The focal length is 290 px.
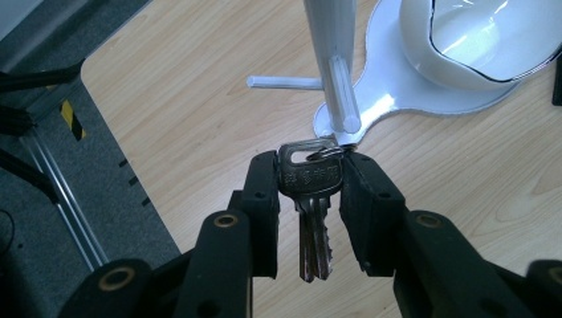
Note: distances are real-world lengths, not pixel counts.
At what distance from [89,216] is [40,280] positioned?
32.8 cm

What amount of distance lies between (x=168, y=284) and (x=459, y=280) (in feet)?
0.197

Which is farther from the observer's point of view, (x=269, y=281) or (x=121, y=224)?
(x=121, y=224)

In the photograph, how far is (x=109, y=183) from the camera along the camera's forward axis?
1093 millimetres

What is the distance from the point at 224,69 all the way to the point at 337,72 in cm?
26.3

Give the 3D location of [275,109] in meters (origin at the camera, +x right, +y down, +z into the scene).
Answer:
(-0.007, -0.060, 0.344)

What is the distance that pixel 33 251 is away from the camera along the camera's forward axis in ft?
3.740

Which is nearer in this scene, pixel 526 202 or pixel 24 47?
pixel 526 202

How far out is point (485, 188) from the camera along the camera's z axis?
290 millimetres

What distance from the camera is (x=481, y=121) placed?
0.974 feet

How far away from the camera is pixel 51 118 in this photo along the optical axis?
1183 mm

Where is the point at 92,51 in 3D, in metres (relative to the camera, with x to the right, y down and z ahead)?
(-0.757, -0.434, 1.142)

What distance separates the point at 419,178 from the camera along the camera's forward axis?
304mm

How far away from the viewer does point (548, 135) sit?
0.284m

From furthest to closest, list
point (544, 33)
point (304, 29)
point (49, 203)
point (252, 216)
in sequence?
point (49, 203) > point (304, 29) > point (544, 33) > point (252, 216)

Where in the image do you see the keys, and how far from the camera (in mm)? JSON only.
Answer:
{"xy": [310, 199], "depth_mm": 103}

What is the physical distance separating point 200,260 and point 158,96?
1.199 ft

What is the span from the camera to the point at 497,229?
0.932 ft
